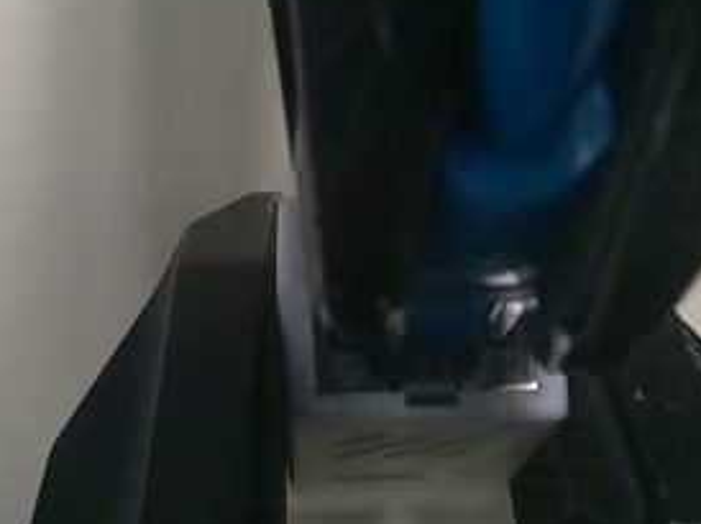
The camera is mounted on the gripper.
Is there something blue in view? Yes, there is a blue object near the top.
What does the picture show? It shows a blurry close-up of a blue object and dark parts above a pale, box-like piece.
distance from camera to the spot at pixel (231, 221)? 82 millimetres
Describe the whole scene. A blurry close-up shows dark, angular parts around a pale, box-like piece with an opening at its top. A shiny blue object and dark shapes sit above the opening. The background on the left is plain and greyish.
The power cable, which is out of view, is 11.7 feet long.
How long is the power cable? The power cable is 11.7 feet long.
